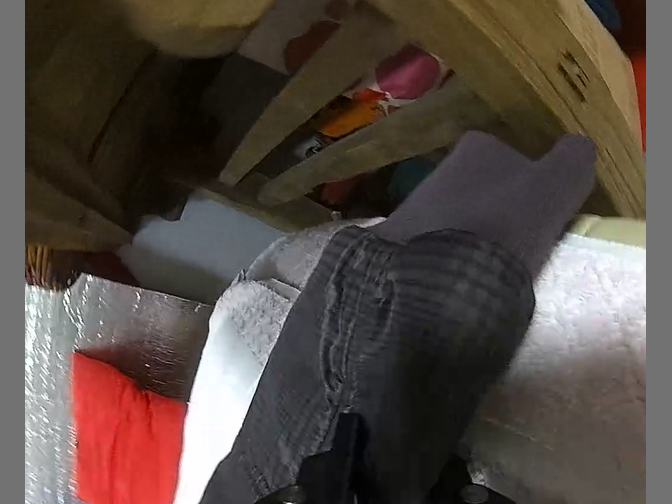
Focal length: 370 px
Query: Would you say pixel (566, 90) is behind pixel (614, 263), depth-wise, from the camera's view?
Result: Yes
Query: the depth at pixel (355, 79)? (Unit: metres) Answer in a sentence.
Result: Pixel (355, 79) sits 0.301m from the camera.
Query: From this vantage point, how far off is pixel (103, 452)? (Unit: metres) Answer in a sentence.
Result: The photo places pixel (103, 452) at a depth of 0.605m.
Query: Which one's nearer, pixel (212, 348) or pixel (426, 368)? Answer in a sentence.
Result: When pixel (212, 348) and pixel (426, 368) are compared by distance to the camera, the closer is pixel (426, 368).
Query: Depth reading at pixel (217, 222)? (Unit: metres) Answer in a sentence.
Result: The camera sees pixel (217, 222) at a depth of 0.851m.
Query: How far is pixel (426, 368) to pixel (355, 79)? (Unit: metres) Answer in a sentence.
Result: Pixel (355, 79) lies at a distance from pixel (426, 368) of about 0.273m.
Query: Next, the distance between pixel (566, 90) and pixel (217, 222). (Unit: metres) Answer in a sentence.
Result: Pixel (566, 90) and pixel (217, 222) sit about 0.793m from each other.
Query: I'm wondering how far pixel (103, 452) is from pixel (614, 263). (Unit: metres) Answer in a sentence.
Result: A string stretched from pixel (614, 263) to pixel (103, 452) would measure 0.898m.
